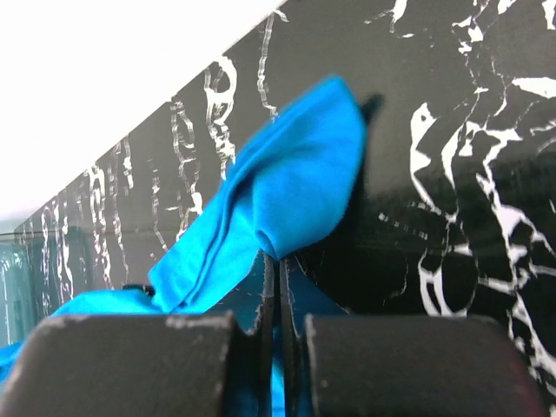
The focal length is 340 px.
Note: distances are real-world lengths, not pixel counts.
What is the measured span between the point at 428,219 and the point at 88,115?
233 mm

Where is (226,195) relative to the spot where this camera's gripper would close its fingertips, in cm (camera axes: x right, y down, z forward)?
(-2.5, -2.7, 1.8)

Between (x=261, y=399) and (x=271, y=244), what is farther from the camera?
(x=271, y=244)

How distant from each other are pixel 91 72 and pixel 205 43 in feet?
0.220

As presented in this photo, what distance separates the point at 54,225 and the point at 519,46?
52.4 cm

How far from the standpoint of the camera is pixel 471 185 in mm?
104

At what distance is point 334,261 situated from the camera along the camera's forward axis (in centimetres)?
14.0

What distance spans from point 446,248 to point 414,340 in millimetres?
87

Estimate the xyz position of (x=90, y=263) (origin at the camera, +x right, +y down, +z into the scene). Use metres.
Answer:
(-0.202, 0.054, 0.357)

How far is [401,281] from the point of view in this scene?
121 mm

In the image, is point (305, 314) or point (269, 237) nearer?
point (305, 314)

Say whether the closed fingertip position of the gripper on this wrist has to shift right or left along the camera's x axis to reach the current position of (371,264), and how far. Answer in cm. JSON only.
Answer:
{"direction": "right", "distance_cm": 3.6}

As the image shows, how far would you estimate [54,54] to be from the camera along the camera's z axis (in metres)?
0.166

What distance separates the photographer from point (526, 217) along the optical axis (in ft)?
0.309

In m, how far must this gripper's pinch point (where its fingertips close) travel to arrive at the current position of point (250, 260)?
0.023

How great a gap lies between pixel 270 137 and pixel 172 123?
11.1cm

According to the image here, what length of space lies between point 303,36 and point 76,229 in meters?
0.360

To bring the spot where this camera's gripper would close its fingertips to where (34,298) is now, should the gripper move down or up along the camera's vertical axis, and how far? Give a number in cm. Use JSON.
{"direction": "down", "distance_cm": 12.7}

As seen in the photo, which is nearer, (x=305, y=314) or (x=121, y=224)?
(x=305, y=314)

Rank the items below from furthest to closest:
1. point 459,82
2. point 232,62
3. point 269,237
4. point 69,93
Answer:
point 69,93
point 232,62
point 269,237
point 459,82

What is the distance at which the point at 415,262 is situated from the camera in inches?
4.60

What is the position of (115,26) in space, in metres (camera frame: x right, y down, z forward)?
(-0.076, -0.085, 0.154)

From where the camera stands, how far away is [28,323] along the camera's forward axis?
23.77 inches

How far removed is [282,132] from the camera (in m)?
0.138

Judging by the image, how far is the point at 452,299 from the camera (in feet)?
0.357

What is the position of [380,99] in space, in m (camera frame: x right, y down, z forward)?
(0.036, -0.041, 0.123)

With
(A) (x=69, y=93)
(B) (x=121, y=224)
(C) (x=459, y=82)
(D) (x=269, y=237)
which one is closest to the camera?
(C) (x=459, y=82)
